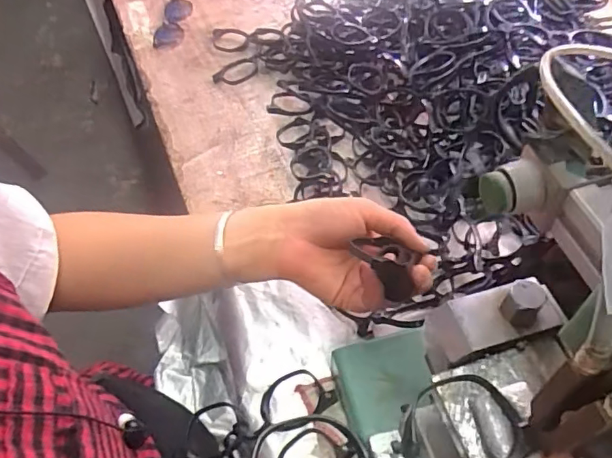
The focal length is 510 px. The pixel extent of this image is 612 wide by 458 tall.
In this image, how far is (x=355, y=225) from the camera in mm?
400

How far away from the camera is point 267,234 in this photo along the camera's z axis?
402 mm

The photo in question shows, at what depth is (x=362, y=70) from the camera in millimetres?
720

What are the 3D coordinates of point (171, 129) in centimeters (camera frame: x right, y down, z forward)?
(-18.4, -13.7, 69.2)

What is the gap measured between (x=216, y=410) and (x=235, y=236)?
0.848 feet

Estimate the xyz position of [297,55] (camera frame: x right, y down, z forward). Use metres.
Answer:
(-0.013, -0.256, 0.742)

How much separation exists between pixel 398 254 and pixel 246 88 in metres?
0.459

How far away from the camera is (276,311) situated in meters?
0.494

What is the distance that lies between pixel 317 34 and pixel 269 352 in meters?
0.469

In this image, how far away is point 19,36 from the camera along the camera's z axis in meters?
2.286

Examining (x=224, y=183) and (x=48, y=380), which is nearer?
(x=48, y=380)

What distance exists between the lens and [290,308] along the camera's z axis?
49.6 cm

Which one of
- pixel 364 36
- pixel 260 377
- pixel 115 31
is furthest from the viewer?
pixel 115 31

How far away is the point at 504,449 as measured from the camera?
0.797 ft

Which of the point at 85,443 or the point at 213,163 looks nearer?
the point at 85,443

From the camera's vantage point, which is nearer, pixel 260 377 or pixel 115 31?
pixel 260 377

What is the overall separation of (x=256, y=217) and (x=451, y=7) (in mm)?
473

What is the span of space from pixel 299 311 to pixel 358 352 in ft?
0.252

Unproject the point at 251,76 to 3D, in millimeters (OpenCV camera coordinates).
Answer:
(-81, -227, 750)

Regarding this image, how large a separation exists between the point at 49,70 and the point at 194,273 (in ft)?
6.519

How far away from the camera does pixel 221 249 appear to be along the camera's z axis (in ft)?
1.338

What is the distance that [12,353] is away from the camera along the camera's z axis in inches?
11.01

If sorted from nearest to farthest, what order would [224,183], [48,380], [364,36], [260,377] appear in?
[48,380] → [260,377] → [224,183] → [364,36]
